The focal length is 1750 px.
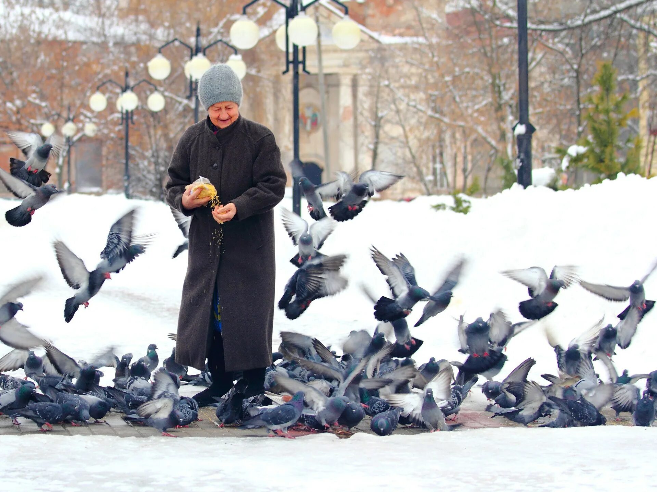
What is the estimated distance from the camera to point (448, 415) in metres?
9.87

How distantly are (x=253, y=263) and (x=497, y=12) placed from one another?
142 ft

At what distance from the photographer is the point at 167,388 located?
948 centimetres

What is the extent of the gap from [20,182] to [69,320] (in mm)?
1902

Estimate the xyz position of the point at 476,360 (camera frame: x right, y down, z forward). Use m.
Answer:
(0.93, 0.73, 11.06)

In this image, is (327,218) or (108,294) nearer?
(327,218)

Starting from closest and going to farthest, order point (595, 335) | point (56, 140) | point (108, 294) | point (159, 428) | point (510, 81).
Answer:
point (159, 428)
point (595, 335)
point (56, 140)
point (108, 294)
point (510, 81)

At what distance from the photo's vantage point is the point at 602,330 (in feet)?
37.8

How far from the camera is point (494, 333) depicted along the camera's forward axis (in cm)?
1182

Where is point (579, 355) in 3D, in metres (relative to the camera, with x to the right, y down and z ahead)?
(1.53, 0.67, 10.66)

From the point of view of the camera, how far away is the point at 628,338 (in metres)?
12.0

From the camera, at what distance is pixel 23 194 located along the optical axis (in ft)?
40.5

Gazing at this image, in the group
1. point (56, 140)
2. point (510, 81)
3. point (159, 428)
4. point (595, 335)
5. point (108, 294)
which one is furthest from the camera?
point (510, 81)

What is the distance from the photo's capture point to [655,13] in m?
38.8

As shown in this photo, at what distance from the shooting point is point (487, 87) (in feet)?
223

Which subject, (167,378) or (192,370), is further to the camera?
(192,370)

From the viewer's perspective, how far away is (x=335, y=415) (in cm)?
896

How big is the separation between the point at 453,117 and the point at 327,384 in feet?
200

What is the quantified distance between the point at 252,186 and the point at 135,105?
4276 centimetres

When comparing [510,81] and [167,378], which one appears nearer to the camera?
[167,378]

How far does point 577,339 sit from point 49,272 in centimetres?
1141

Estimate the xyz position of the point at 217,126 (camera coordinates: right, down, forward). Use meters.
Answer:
(-0.62, -0.67, 9.71)

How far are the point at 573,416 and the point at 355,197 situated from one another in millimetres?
3277
